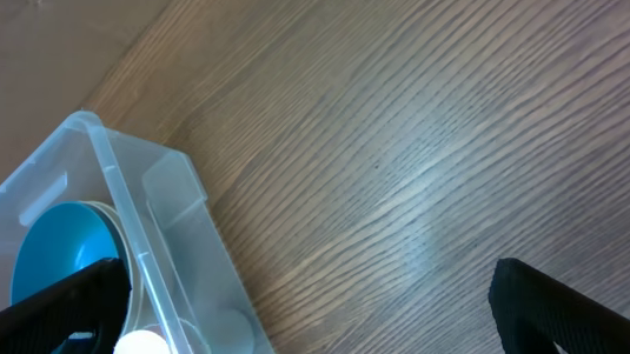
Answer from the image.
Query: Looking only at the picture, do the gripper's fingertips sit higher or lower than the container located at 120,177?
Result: The gripper's fingertips are lower in the picture.
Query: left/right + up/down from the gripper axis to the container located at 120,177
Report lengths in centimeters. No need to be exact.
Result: Move the gripper 15 centimeters to the left and 9 centimeters down.
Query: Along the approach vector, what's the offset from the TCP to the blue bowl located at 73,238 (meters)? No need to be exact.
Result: Roughly 0.27 meters.
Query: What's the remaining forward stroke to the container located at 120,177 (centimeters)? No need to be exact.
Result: Looks like 20 centimeters.
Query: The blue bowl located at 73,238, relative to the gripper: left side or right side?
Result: I'm going with left.
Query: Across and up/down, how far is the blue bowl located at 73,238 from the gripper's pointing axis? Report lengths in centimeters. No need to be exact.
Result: To line the gripper up with the blue bowl located at 73,238 in its own frame, it should move 26 centimeters to the left and 21 centimeters down.
